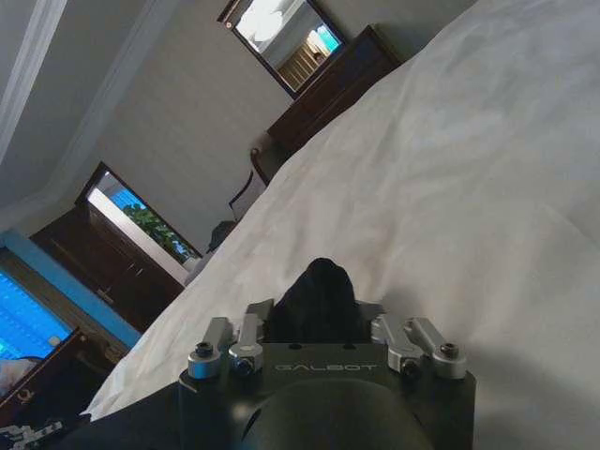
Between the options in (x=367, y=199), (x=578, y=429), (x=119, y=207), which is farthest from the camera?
(x=119, y=207)

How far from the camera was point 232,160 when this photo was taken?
3881mm

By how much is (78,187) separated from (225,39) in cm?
280.8

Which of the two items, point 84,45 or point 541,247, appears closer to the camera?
point 541,247

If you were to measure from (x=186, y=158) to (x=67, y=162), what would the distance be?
1584 millimetres

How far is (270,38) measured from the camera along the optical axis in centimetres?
317.1

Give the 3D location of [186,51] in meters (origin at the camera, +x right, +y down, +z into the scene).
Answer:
(-1.038, -1.677, 3.452)

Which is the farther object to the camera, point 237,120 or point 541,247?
point 237,120

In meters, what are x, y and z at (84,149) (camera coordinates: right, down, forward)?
(-2.475, -0.922, 4.276)

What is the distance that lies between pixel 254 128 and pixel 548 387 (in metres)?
3.712

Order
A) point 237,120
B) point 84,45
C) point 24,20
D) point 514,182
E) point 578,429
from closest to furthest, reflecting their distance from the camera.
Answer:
1. point 578,429
2. point 514,182
3. point 24,20
4. point 84,45
5. point 237,120

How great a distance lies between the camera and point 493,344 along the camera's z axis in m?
0.137

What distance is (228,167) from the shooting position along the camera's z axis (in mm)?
3932

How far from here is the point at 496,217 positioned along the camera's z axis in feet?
0.628

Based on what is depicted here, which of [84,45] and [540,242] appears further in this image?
[84,45]

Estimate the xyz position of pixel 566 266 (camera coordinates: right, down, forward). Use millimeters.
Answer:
(102, 15, 136)

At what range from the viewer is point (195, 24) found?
331.4 centimetres

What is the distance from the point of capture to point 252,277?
0.505 meters

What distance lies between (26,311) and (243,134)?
3.273m

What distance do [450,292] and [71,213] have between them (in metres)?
5.311

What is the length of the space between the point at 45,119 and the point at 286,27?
7.903ft

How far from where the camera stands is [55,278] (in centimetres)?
442.4

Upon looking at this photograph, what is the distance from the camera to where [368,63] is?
2639 millimetres
